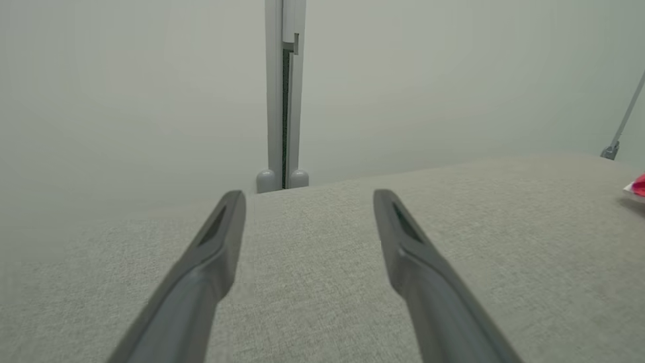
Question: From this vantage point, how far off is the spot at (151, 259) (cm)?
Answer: About 25 centimeters

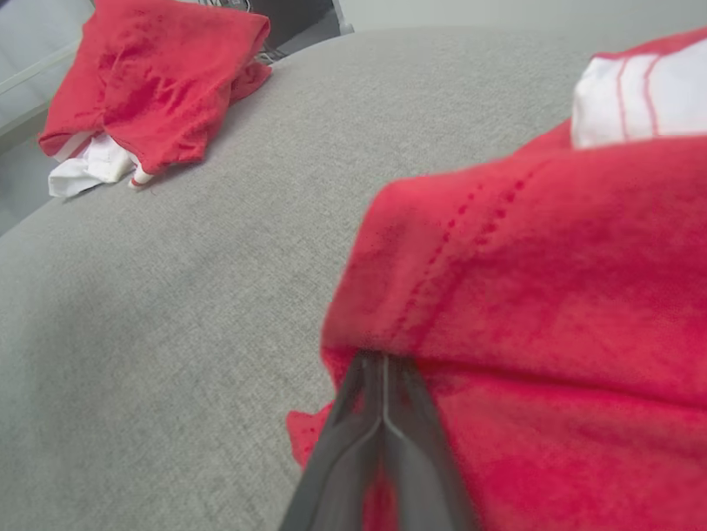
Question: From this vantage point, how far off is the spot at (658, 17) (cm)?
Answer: About 51 centimeters

